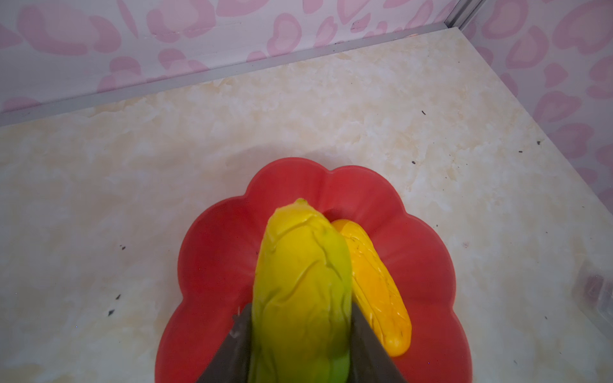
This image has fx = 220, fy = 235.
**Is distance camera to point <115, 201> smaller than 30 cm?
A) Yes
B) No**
A)

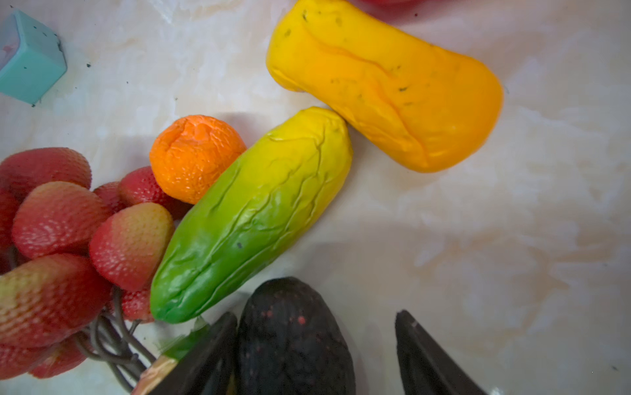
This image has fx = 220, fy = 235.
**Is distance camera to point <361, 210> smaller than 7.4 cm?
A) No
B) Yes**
A)

